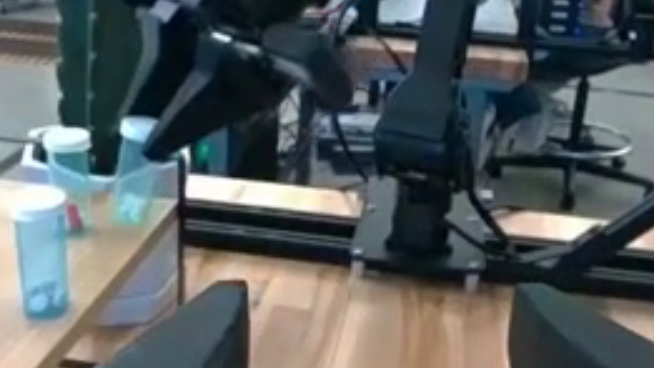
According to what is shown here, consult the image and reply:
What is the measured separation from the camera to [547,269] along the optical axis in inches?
29.59

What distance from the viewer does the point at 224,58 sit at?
448 mm

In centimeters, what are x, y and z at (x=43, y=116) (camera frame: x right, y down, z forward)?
(-127.2, -30.4, 363.1)

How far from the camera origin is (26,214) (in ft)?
1.253

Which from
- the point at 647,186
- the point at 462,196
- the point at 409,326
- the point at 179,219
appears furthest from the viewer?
the point at 647,186

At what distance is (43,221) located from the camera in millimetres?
386

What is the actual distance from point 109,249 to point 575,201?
9.076 ft

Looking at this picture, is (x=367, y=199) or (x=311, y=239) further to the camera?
(x=367, y=199)

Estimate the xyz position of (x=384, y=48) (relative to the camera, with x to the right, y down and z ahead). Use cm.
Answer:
(12.2, -28.7, 172.5)

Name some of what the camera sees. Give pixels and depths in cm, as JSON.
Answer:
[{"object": "white-capped greenish bottle", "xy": [141, 176], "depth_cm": 50.5}]

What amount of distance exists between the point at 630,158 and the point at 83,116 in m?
3.137

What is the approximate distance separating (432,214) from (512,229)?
120mm

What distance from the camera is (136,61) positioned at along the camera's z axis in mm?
608

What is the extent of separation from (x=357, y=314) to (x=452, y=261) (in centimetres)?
11.2

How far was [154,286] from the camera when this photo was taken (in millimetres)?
656

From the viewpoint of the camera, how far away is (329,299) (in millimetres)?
718

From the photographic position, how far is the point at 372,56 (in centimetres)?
172.3

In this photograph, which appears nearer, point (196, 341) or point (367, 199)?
point (196, 341)
